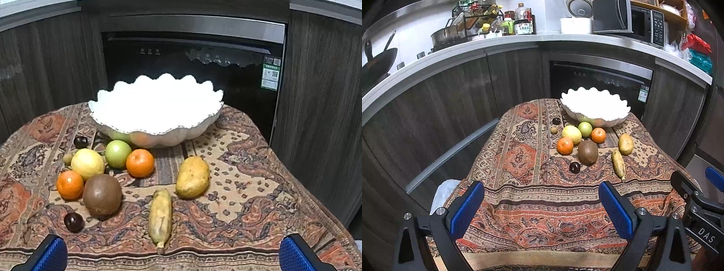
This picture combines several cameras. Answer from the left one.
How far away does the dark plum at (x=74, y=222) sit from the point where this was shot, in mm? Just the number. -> 331
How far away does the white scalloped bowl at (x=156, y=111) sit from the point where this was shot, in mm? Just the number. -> 602
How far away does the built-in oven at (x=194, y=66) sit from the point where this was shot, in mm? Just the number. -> 691
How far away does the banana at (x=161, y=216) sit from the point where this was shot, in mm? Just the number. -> 329
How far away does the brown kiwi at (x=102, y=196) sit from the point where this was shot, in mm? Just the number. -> 344
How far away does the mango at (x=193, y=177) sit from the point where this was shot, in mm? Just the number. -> 379
